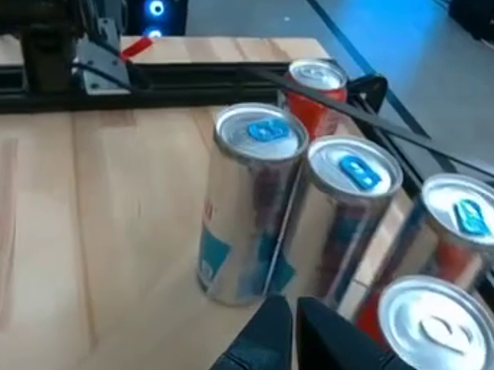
> Shove the silver lid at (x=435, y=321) toward the blue-and-silver can at (x=258, y=134): does it go left or right in this picture?
1. left
2. right
1.
> Does `assert z(the blue-and-silver can at (x=258, y=134)) <= z(the red can at (x=316, y=74))` pass, with z the distance along the camera's optical axis?
1. no
2. yes
2.
> After a horizontal flip of the picture, would the silver lid sit further to the right or left than the red can at (x=316, y=74)?
1. left
2. right
1.
> Is the sign of range_to(the red can at (x=316, y=74)) minus range_to(the blue-and-silver can at (x=258, y=134)) positive or negative?
1. positive
2. negative
1.
